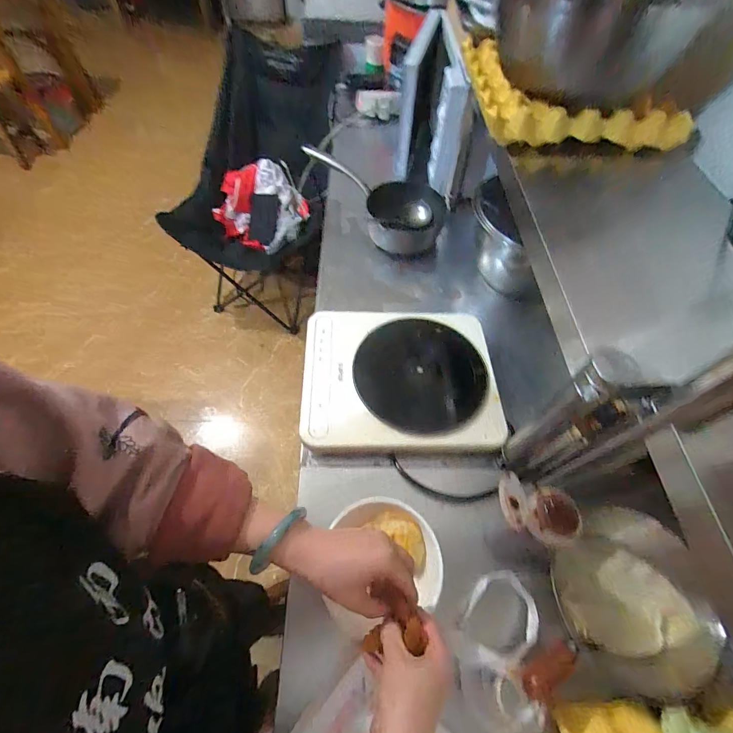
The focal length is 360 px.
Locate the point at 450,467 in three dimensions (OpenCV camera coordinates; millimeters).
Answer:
(125, 151, 549)

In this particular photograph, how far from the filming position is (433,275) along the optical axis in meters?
0.78

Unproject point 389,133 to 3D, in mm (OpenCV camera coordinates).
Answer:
(72, -742, 1132)

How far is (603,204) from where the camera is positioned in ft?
2.05

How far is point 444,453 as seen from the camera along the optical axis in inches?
22.01

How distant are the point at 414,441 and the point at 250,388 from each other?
100.0 centimetres

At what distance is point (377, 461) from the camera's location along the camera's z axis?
548 mm

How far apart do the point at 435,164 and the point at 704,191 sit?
52.0cm

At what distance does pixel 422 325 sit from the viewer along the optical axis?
63.0 centimetres

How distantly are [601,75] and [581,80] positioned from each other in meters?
0.03

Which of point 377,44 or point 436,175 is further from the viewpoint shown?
point 377,44

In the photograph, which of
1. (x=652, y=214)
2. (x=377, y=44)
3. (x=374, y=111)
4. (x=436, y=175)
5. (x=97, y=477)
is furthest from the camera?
(x=377, y=44)

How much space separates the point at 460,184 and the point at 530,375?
485mm

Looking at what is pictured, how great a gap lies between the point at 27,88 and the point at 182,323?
1626mm

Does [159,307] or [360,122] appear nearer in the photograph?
[360,122]

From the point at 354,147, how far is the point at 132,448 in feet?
3.94

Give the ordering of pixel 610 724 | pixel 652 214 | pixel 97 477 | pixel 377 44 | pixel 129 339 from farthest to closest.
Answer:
pixel 129 339 → pixel 377 44 → pixel 652 214 → pixel 610 724 → pixel 97 477

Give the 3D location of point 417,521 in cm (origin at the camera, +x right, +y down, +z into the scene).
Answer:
(6.4, 19.6, 46.4)

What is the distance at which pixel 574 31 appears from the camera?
449mm

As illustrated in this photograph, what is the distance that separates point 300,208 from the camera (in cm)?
139.1

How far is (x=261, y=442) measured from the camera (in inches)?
52.07

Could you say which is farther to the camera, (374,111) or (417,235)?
(374,111)

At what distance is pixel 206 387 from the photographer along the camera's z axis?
1.41 m
